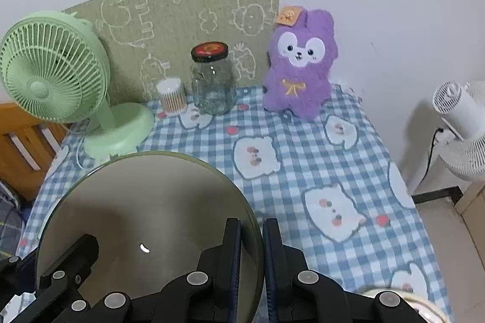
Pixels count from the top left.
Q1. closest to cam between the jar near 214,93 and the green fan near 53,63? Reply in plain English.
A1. Of the jar near 214,93 and the green fan near 53,63, the lower depth value goes to the green fan.

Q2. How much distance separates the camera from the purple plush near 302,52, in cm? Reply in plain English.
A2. Relative to the camera, the purple plush near 302,52 sits at a depth of 45.8 centimetres.

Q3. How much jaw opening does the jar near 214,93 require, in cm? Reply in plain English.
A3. A gripper closing on the jar near 214,93 needs an opening of about 8.4 centimetres.

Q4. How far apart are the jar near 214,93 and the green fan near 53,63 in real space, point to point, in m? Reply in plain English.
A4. Straight-line distance, the jar near 214,93 to the green fan near 53,63: 0.305 metres.

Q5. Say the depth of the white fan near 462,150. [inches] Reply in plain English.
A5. Seen from the camera, the white fan near 462,150 lies at a depth of 21.0 inches.

